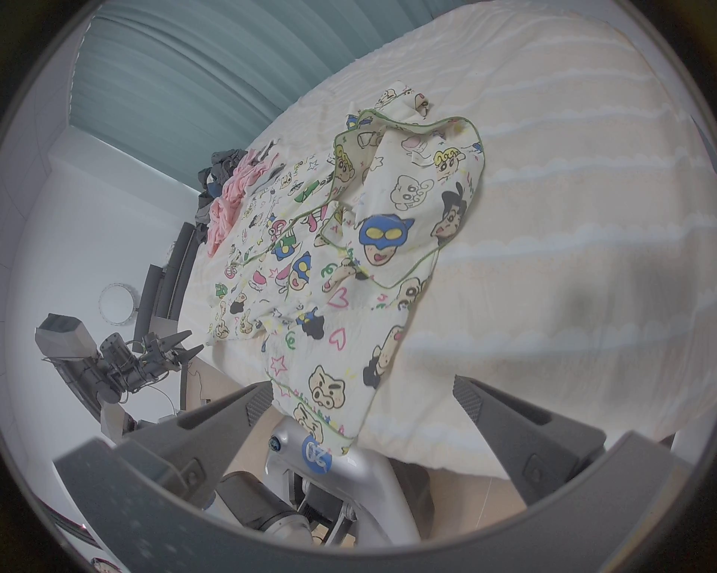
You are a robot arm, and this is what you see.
camera-to-surface at (499,191) distance ... 14 centimetres
range to the surface at (224,296) ... 40 centimetres
estimated depth of the surface at (404,221) ... 15 centimetres
